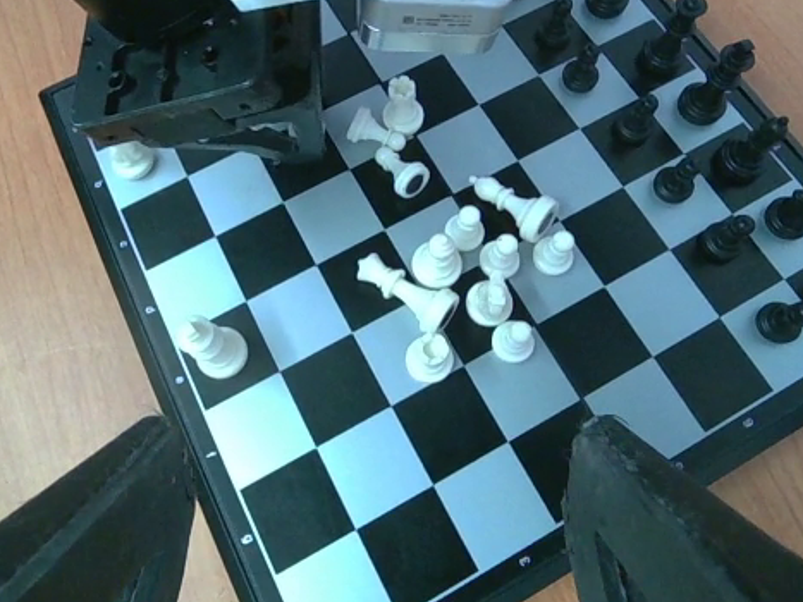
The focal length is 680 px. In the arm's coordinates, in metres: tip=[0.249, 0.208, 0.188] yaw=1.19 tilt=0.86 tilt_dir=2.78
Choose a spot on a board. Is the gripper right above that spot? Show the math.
Board: pixel (373, 497)
Where the gripper would land: (388, 483)
Gap right in the picture ≈ -0.006 m
Gap up in the picture ≈ -0.004 m
Picture right, in the arm's axes = (cos(yaw), sin(yaw)) = (cos(1.19), sin(1.19)) = (0.372, 0.928)
Picture up, in the arm's axes = (-sin(yaw), cos(yaw)) = (-0.928, 0.372)
Move = gap right × picture right + gap up × picture up = -0.006 × (0.372, 0.928) + (-0.004) × (-0.928, 0.372) = (0.001, -0.007) m
Target = tip + move = (0.249, 0.208) + (0.001, -0.007) = (0.250, 0.201) m
Length of the move = √(0.001² + (-0.007)²) = 0.007 m
Lined up (within 0.02 m)? 0.007 < 0.02, so yes
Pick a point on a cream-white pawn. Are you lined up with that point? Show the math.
Cream-white pawn: pixel (533, 214)
Where the gripper would land: (388, 483)
Gap right in the picture ≈ 0.056 m
Gap up in the picture ≈ 0.097 m
Picture right, in the arm's axes = (cos(yaw), sin(yaw)) = (cos(1.19), sin(1.19)) = (0.372, 0.928)
Picture up, in the arm's axes = (-sin(yaw), cos(yaw)) = (-0.928, 0.372)
Move = gap right × picture right + gap up × picture up = 0.056 × (0.372, 0.928) + 0.097 × (-0.928, 0.372) = (-0.069, 0.088) m
Target = tip + move = (0.249, 0.208) + (-0.069, 0.088) = (0.180, 0.296) m
Length of the move = √((-0.069)² + 0.088²) = 0.112 m
Lined up (within 0.02 m)? 0.112 ≥ 0.02, so no
